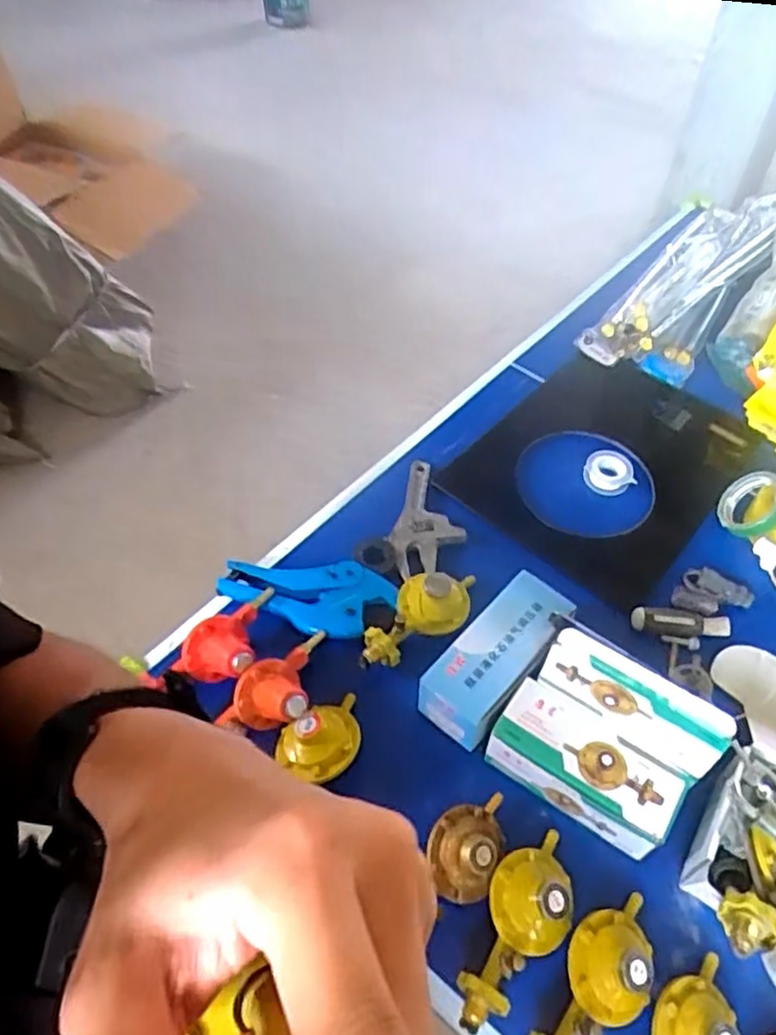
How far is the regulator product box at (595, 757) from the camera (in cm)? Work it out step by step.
Edges: (522, 683), (687, 794)
Physical span across the line of sight: about 19.2 cm
Apparent span = sqrt((687 - 522)^2 + (794 - 683)^2) = 199 px
Focal length: about 690 px
Distance = focal length * physical span / apparent span = 690 * 19.2 / 199 = 66.6 cm
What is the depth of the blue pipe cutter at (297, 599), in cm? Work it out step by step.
Edges: (217, 590), (398, 592)
Physical span across the line of sight: about 21.4 cm
Apparent span = sqrt((398 - 217)^2 + (592 - 590)^2) = 181 px
Distance = focal length * physical span / apparent span = 690 * 21.4 / 181 = 81.6 cm
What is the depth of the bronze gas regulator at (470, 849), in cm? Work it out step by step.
Edges: (466, 803), (466, 905)
Physical span across the line of sight: about 9.6 cm
Apparent span = 905 - 803 = 102 px
Distance = focal length * physical span / apparent span = 690 * 9.6 / 102 = 64.9 cm
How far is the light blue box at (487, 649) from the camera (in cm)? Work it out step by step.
Edges: (542, 581), (437, 728)
Physical span across the line of sight: about 19.8 cm
Apparent span = sqrt((542 - 437)^2 + (728 - 581)^2) = 181 px
Distance = focal length * physical span / apparent span = 690 * 19.8 / 181 = 75.5 cm
